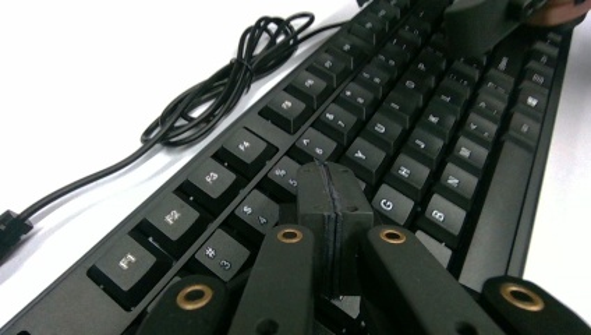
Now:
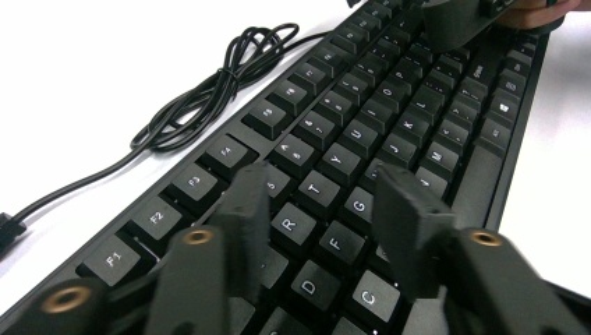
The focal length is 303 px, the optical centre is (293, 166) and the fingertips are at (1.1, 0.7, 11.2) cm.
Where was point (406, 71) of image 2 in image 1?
[428, 63]
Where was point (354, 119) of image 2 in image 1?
[377, 112]
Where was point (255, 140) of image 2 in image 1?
[274, 134]
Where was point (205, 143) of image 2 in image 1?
[221, 136]
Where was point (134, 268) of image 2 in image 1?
[150, 271]
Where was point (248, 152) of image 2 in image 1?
[268, 147]
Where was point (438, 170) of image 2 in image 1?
[467, 167]
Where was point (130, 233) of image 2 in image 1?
[144, 233]
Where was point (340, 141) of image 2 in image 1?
[364, 136]
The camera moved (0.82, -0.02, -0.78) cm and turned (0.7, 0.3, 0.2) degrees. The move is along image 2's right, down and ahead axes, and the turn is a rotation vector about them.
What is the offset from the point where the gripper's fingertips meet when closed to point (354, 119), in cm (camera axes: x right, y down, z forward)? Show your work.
In image 1: (377, 112)
Lens distortion: small
With the camera's turn undone = (377, 112) rotated by (-0.7, -0.3, -0.2) degrees = (375, 116)
Shift in x = 375 − 354 = 21 px
Pixels from centre = 375 − 293 = 82 px
Depth = (focal length × move right − pixels from centre × move ahead) ÷ shift = (303 × 0.82 − 82 × (-0.78)) ÷ 21 = (248.46 − (-63.96)) ÷ 21 = 312.42 ÷ 21 = 14.9 cm
Right of the camera = (x − centre x) × depth ÷ focal length = (354 − 293) × 14.9 ÷ 303 = 3.0 cm
Down from the camera = (y − centre y) × depth ÷ focal length = (119 − 166) × 14.9 ÷ 303 = -2.3 cm
Offset = (right, down, depth) − fingertips = (3.0, -2.3, 14.9) − (1.1, 0.7, 11.2) = (1.9, -3.0, 3.7) cm
Would the fingertips close on that exact spot? no
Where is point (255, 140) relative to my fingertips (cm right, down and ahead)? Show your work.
In image 1: (274, 134)
Lens distortion: small
With the camera's turn undone = (274, 134) rotated by (-0.7, -0.3, -0.2) degrees = (272, 138)
Shift in x = 272 − 255 = 17 px
Pixels from centre = 272 − 293 = -21 px
Depth = (focal length × move right − pixels from centre × move ahead) ÷ shift = (303 × 0.82 − (-21) × (-0.78)) ÷ 17 = (248.46 − 16.38) ÷ 17 = 232.08 ÷ 17 = 13.7 cm
Right of the camera = (x − centre x) × depth ÷ focal length = (255 − 293) × 13.7 ÷ 303 = -1.7 cm
Down from the camera = (y − centre y) × depth ÷ focal length = (140 − 166) × 13.7 ÷ 303 = -1.2 cm
Offset = (right, down, depth) − fingertips = (-1.7, -1.2, 13.7) − (1.1, 0.7, 11.2) = (-2.8, -1.9, 2.5) cm
Would the fingertips close on that exact spot? no
